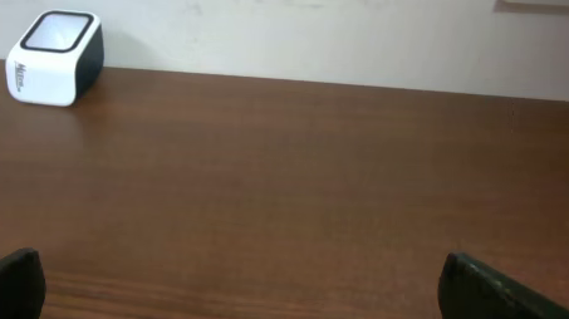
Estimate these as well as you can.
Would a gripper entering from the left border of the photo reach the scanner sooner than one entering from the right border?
yes
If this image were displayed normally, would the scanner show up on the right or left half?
left
